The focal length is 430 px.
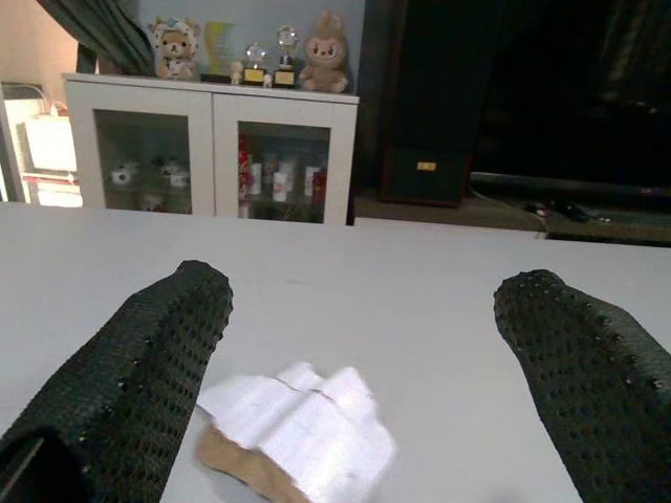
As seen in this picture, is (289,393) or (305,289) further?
(305,289)

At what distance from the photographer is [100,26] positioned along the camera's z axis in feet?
3.794

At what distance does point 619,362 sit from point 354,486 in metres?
0.210

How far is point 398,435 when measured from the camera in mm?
280

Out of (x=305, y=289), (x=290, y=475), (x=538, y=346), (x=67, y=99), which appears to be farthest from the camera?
(x=67, y=99)

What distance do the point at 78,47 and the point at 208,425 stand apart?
1328 millimetres

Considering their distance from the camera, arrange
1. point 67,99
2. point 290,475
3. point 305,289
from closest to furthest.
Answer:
point 290,475 < point 305,289 < point 67,99

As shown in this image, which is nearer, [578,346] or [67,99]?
[578,346]

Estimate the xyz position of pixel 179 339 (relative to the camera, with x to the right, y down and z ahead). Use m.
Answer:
(-0.028, 0.017, 0.076)

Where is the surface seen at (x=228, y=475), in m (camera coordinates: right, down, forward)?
(-0.063, 0.134, 0.247)

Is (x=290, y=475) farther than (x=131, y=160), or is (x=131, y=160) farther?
(x=131, y=160)

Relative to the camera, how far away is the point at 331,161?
1.052 metres

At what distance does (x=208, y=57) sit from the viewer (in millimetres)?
1188

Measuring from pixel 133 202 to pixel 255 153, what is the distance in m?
0.358

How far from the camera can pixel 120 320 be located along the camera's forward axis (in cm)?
7.2

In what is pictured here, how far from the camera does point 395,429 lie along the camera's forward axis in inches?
11.25

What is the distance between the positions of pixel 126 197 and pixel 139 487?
116.8cm

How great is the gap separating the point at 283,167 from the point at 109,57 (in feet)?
2.014

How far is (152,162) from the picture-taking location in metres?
1.058

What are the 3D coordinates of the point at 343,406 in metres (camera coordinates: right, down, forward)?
(0.005, 0.105, 0.278)

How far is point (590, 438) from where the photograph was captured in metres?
0.073

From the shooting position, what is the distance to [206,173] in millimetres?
1054

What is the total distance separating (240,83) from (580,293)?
1.228m
